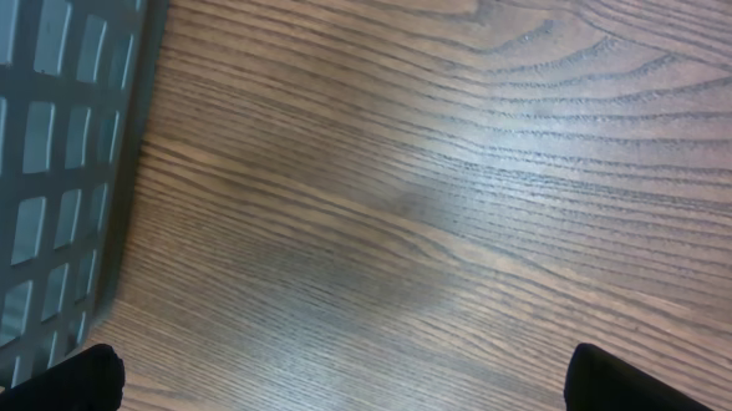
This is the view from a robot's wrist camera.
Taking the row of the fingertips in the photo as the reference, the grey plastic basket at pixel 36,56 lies above it.
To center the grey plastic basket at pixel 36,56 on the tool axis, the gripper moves 104 millimeters left and 64 millimeters up.
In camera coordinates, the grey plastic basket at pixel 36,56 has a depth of 140 millimeters.
